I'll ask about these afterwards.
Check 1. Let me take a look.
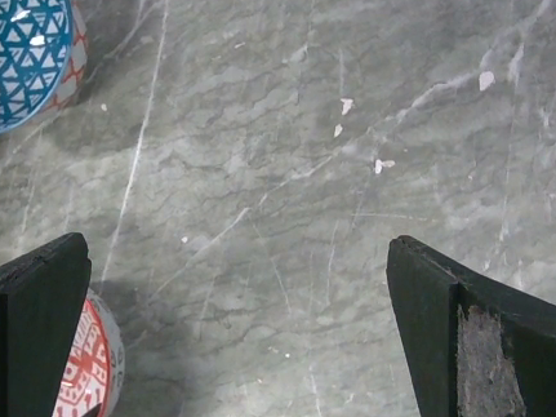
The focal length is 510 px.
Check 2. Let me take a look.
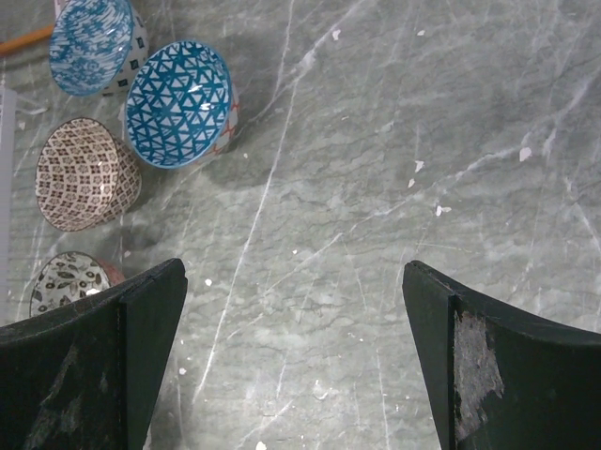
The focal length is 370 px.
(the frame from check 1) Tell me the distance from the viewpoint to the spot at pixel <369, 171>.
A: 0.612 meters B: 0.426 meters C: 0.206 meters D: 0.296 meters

D

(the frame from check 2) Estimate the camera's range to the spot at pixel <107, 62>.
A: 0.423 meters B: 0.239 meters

A

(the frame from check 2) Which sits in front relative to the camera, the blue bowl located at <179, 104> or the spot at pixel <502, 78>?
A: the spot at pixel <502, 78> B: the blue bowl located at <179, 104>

A

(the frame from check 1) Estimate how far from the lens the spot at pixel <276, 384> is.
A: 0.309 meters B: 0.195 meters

A

